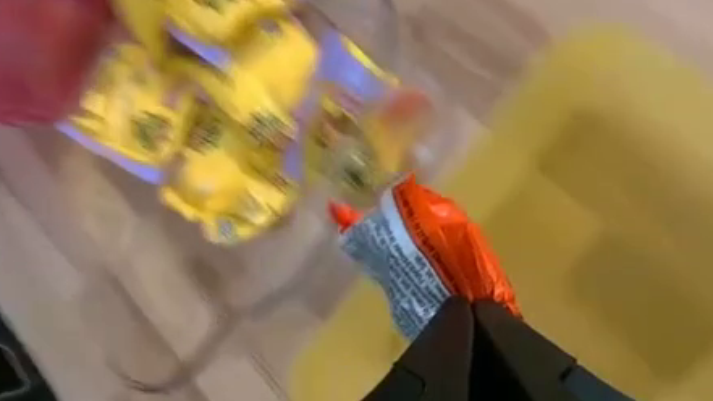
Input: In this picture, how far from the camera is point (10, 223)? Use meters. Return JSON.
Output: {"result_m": 0.412}
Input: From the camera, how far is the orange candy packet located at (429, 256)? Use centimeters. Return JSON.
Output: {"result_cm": 11.3}
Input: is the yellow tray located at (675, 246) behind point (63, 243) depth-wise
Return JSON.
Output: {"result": false}
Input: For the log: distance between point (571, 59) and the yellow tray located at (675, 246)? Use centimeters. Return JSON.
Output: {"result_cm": 9.6}
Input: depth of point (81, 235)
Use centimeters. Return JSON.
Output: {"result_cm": 37.6}
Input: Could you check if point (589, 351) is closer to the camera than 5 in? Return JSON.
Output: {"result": false}
